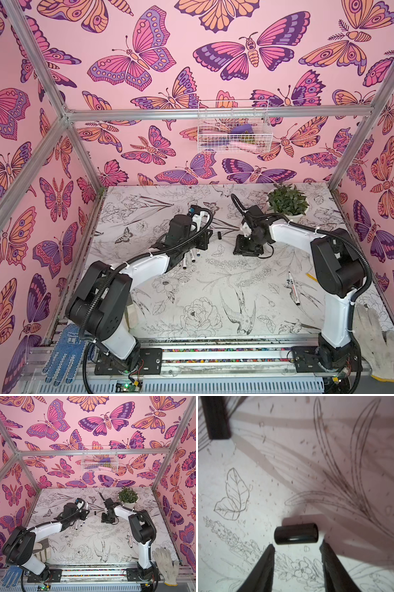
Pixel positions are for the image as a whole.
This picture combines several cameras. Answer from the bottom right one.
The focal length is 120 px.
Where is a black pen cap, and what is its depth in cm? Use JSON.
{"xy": [296, 533], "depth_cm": 9.3}
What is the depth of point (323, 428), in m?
0.072
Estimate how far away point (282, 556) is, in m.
0.120
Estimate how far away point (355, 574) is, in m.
0.095
